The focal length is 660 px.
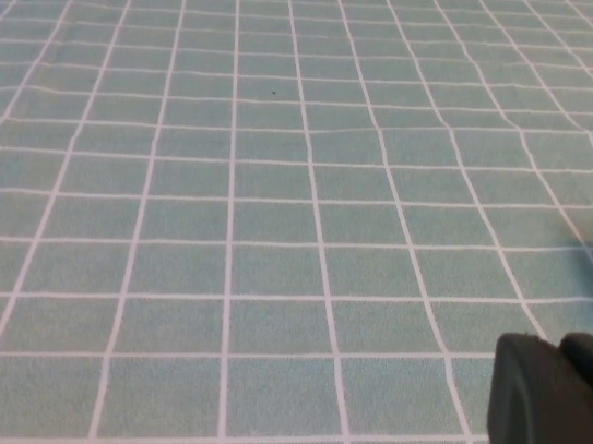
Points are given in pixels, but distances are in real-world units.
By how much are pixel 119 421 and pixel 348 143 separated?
24.0 centimetres

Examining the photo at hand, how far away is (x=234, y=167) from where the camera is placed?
15.68 inches

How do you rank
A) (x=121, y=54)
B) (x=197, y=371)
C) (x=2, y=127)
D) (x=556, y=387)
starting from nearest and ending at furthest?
1. (x=556, y=387)
2. (x=197, y=371)
3. (x=2, y=127)
4. (x=121, y=54)

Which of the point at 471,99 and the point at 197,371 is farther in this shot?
the point at 471,99

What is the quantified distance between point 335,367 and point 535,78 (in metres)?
0.346

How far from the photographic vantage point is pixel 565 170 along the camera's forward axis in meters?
0.418

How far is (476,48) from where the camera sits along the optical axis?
565mm

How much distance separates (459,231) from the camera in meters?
0.362

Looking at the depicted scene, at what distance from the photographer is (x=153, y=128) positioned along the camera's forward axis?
42.8 centimetres

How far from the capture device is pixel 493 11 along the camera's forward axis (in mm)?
638

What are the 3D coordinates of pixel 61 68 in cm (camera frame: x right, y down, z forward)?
(-16.9, -11.1, 48.4)

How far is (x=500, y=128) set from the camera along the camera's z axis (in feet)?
1.502

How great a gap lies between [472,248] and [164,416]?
184mm

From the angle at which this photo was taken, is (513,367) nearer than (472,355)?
Yes

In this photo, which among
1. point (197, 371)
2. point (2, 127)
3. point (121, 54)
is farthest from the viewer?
point (121, 54)

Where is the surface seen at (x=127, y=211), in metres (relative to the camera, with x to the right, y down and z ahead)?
(-0.091, -0.006, 0.357)

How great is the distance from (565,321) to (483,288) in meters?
0.040

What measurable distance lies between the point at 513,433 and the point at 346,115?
0.374 meters

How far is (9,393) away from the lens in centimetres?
26.1

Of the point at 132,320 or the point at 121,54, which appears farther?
the point at 121,54

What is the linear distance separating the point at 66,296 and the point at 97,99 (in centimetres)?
18.9

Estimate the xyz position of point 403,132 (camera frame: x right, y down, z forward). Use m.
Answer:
(0.072, -0.060, 0.444)

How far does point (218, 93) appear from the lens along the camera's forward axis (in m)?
0.471
